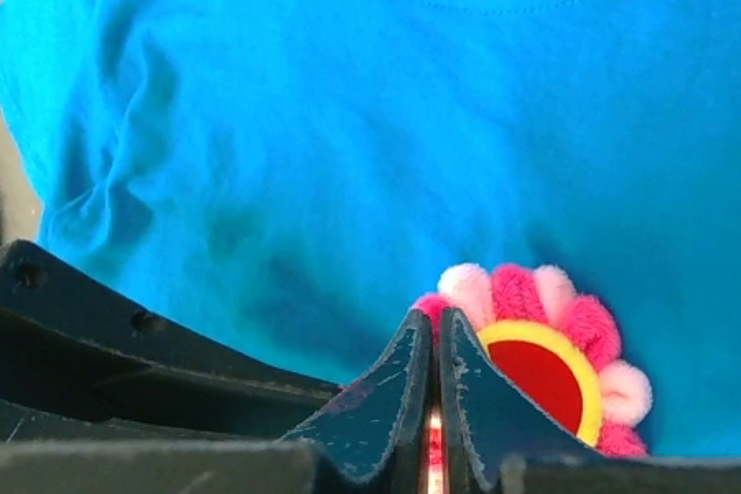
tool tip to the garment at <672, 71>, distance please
3.0 inches.
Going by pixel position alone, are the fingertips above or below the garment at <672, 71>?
Below.
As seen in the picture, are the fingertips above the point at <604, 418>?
Yes.
